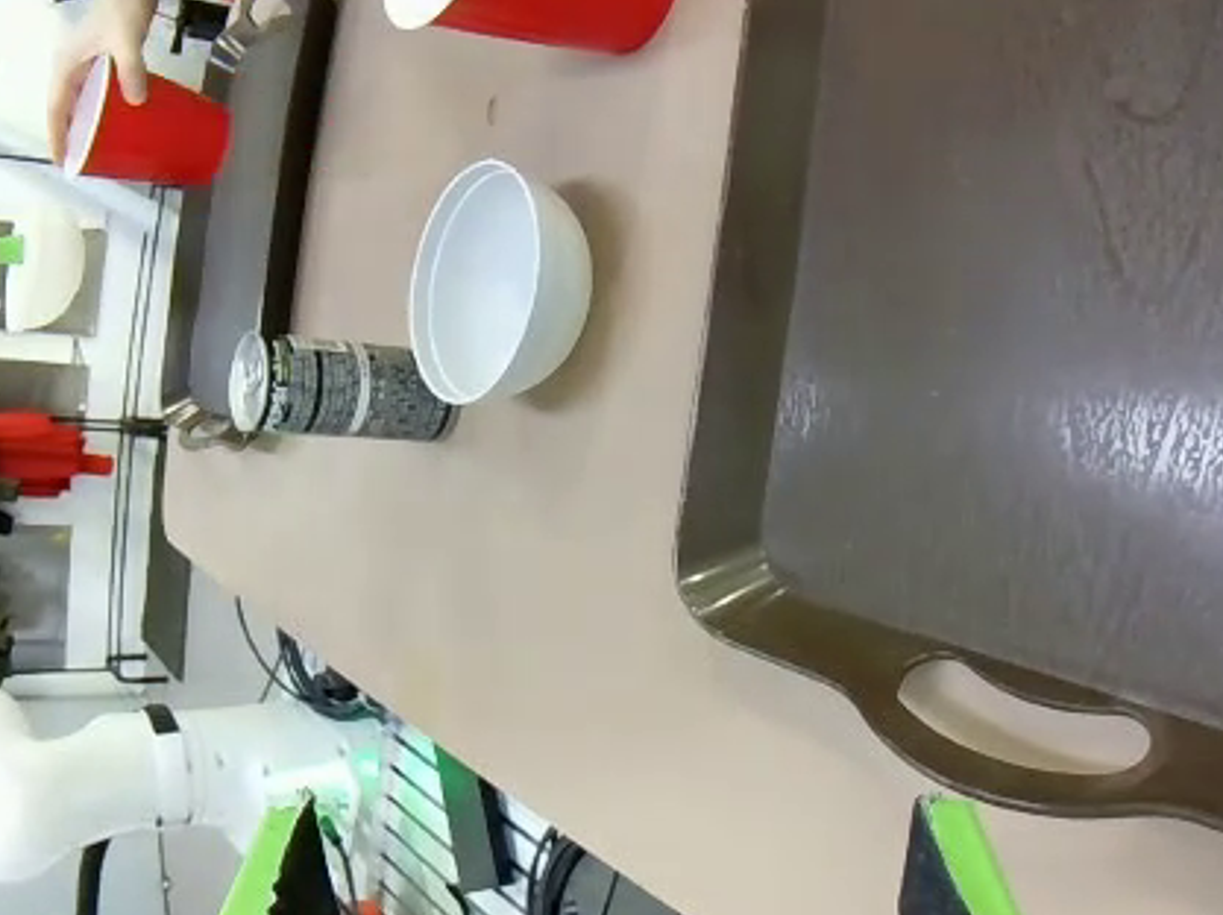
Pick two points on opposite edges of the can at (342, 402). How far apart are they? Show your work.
True size ≈ 4.7 cm
Opposite edges: (341, 435), (345, 344)
Apparent size = √((345 - 341)² + (435 - 344)²) = 91 px
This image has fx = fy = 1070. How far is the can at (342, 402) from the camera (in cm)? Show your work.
Depth = focal length · true size / apparent size = 1070 · 4.7 / 91 = 55.3 cm
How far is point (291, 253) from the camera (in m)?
0.780
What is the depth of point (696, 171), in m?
0.432
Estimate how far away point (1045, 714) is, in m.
0.296
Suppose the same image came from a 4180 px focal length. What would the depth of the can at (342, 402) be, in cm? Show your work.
Depth = focal length · true size / apparent size = 4180 · 4.7 / 91 = 215.9 cm
